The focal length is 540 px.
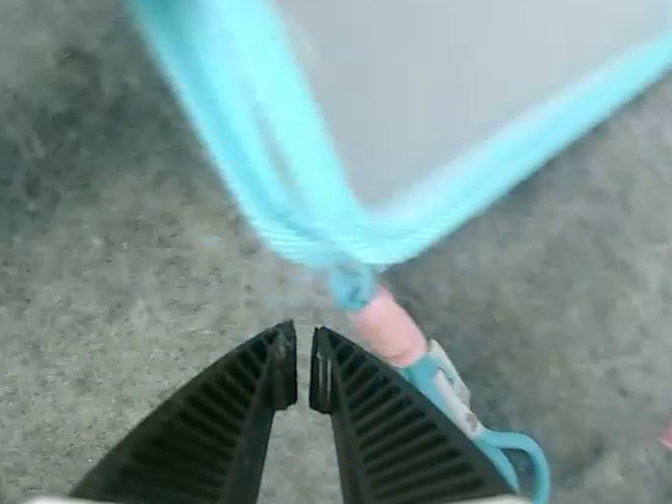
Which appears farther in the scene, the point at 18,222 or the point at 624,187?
the point at 624,187

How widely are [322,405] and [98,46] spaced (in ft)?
0.484

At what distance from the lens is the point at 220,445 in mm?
93

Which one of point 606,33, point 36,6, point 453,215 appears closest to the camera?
point 453,215

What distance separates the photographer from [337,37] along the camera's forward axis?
20.0cm

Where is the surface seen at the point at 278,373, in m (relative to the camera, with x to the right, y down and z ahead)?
(-0.013, 0.027, 0.120)

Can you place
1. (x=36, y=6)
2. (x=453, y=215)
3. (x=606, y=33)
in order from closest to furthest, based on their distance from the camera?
1. (x=453, y=215)
2. (x=36, y=6)
3. (x=606, y=33)

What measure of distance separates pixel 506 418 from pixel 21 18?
0.751ft

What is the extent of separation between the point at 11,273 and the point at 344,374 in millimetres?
134

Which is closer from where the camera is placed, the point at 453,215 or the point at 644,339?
the point at 453,215

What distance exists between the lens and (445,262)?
0.210 m

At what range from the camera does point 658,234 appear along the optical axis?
223 mm

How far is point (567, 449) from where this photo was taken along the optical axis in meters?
0.220

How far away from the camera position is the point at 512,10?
210mm

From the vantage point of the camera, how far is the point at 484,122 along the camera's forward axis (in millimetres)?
210

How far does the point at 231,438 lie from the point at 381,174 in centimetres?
13.0

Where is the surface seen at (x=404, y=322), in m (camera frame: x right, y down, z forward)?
(0.023, 0.024, 0.184)

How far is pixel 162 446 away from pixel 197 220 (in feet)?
0.382

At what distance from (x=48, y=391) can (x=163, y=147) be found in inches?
3.70

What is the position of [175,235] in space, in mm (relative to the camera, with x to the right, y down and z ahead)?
(-57, -6, 196)

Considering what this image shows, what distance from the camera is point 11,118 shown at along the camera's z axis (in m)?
0.187

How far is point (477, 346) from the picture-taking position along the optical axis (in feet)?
0.700

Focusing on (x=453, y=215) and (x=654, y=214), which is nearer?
(x=453, y=215)
